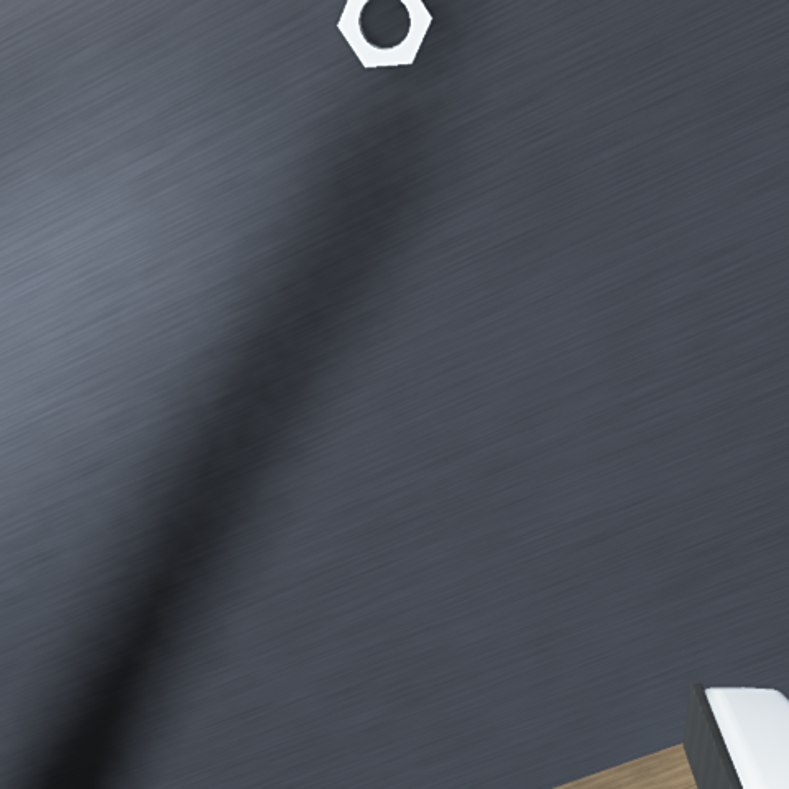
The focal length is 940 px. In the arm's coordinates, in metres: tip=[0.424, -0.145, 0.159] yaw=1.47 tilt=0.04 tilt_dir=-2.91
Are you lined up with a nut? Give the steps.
Nut: at (378, 53)
Spot straight below the gripper: (396, 199)
Error right in the picture ~ -0.005 m
Error up in the picture ~ 0.049 m
Picture right, in the arm's axes = (cos(yaw), sin(yaw)) = (cos(1.47), sin(1.47)) = (0.101, 0.995)
Picture up, in the arm's axes = (-sin(yaw), cos(yaw)) = (-0.995, 0.101)
Move = error right * picture right + error up * picture up = -0.005 * (0.101, 0.995) + 0.049 * (-0.995, 0.101) = (-0.049, 0.000) m
Goal = tip + move = (0.424, -0.145) + (-0.049, 0.000) = (0.375, -0.145) m
Distance to move = sqrt((-0.049)**2 + 0.000**2) = 0.049 m
Lined up (within 0.02 m)? 0.049 >= 0.02, so no
